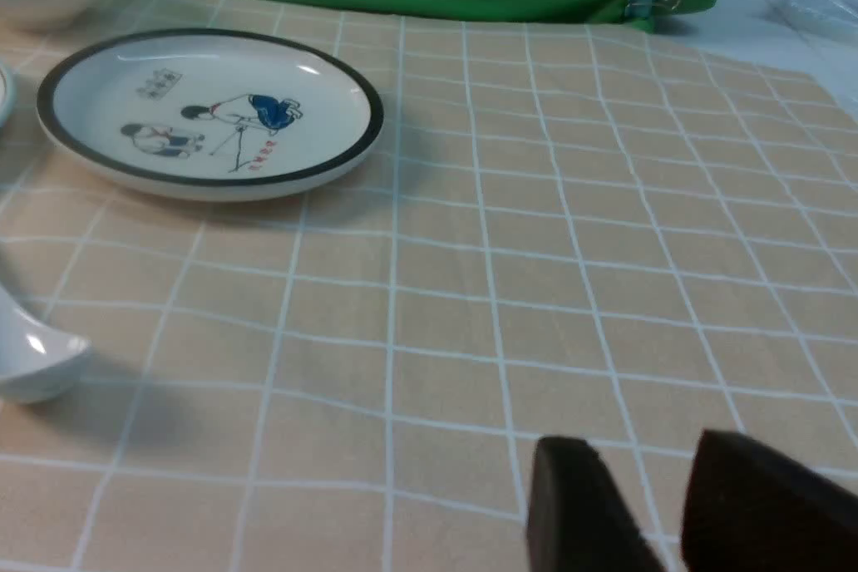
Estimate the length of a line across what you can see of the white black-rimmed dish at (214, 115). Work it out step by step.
Actual size ≈ 18.8 cm
Opposite edges: (38, 115), (382, 115)
Size in pixels = 382 − 38 = 344 px
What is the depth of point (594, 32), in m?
0.642
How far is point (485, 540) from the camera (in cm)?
26.3
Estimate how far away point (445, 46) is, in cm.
58.7
